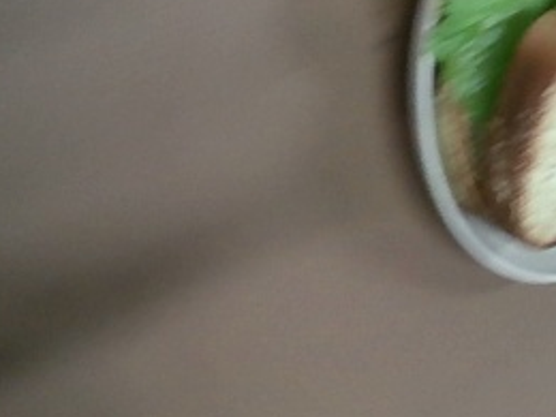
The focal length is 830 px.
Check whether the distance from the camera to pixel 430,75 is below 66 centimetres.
yes

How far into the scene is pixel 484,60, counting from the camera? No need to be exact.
approximately 28 centimetres

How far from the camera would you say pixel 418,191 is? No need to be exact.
approximately 34 centimetres

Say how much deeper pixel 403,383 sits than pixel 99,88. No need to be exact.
approximately 11 centimetres

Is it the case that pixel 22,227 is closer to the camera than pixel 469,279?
yes

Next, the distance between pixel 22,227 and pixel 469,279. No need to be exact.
approximately 20 centimetres

